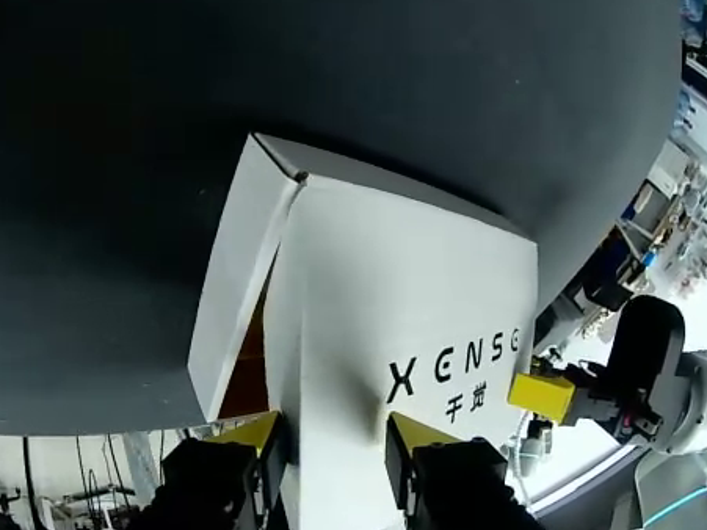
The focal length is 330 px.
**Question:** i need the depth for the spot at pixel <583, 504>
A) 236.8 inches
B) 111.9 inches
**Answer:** B

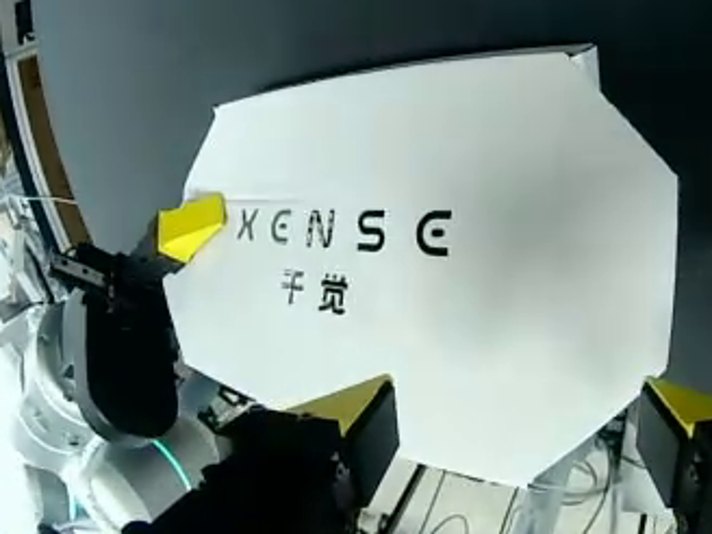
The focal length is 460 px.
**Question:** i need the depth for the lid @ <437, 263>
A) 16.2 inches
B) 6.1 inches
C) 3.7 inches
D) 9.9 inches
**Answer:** B

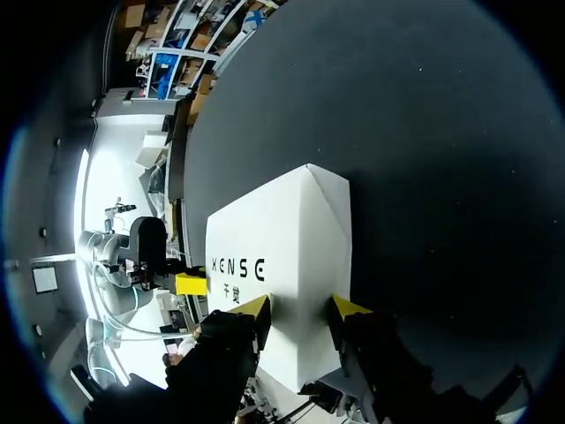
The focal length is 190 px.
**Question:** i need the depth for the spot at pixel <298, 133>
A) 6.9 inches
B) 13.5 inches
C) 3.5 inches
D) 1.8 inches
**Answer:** A

